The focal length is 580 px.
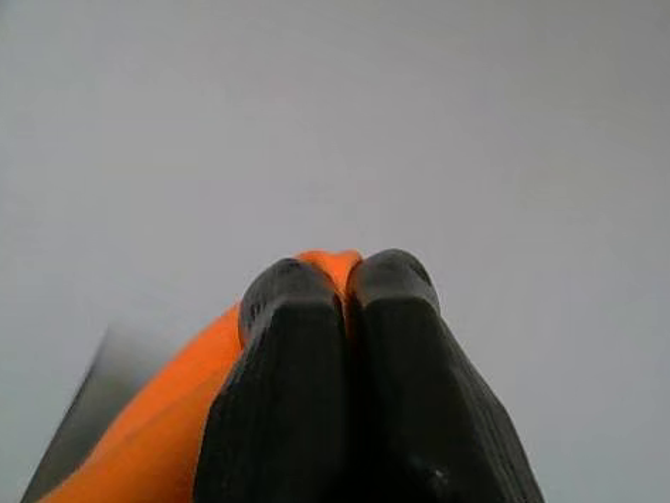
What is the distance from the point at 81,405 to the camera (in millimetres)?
473

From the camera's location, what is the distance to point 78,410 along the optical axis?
1.549 feet

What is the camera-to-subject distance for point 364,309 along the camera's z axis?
0.076 meters

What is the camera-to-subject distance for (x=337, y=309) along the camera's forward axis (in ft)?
0.243

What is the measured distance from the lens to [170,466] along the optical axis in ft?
0.237

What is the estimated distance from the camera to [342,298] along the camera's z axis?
0.087m
